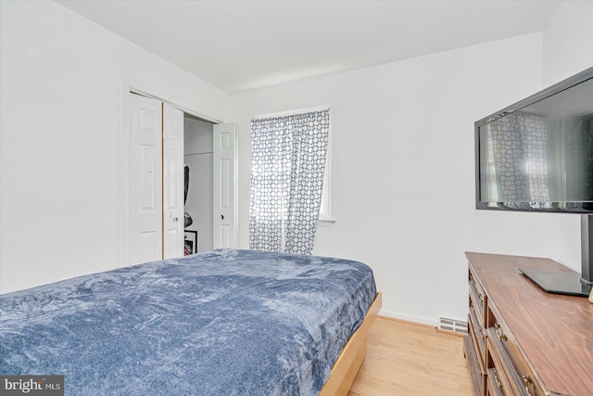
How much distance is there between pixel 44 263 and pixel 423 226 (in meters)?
3.20

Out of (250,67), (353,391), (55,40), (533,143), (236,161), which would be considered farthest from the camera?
(236,161)

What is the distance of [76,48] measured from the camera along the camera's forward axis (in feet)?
7.39

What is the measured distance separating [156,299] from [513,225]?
281 centimetres

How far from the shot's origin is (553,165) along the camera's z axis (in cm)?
116

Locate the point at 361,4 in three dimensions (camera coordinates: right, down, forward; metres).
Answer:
(0.49, -1.44, 2.11)

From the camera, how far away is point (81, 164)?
7.50 ft

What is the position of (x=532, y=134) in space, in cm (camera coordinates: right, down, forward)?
(107, -29, 128)

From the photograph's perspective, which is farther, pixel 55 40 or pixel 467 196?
pixel 467 196

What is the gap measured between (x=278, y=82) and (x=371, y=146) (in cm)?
142

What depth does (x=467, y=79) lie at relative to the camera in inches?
105

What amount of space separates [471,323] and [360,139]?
1981 mm

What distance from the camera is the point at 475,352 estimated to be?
171 centimetres

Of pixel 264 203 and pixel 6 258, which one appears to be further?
pixel 264 203

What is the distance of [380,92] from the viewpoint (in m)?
3.04

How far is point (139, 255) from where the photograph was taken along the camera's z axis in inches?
109

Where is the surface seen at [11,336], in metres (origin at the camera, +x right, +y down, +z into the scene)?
(-0.87, 0.42, 0.86)

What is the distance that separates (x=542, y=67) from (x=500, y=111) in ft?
4.75

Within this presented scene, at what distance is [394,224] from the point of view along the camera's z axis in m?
2.96

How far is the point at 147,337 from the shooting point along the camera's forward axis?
894 millimetres

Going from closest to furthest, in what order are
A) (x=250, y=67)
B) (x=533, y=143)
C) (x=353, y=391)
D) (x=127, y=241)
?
1. (x=533, y=143)
2. (x=353, y=391)
3. (x=127, y=241)
4. (x=250, y=67)

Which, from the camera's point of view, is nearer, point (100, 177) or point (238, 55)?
point (100, 177)

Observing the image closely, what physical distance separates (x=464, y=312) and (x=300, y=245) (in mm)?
1749
